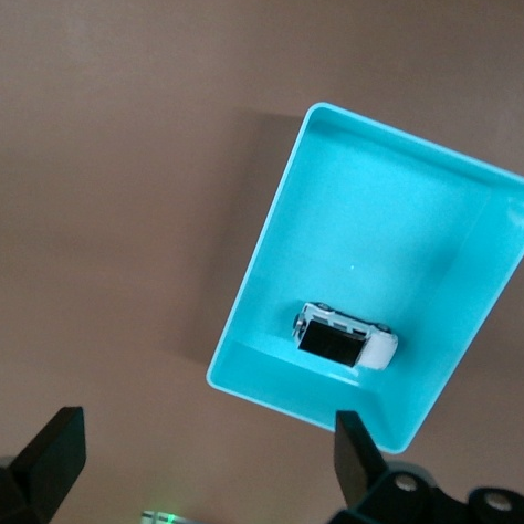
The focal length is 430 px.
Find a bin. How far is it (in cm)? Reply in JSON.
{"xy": [261, 284], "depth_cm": 49.1}
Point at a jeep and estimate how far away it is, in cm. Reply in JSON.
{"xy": [346, 338], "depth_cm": 46.9}
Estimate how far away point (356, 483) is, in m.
0.12
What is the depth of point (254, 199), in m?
0.47
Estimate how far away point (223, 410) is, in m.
0.56
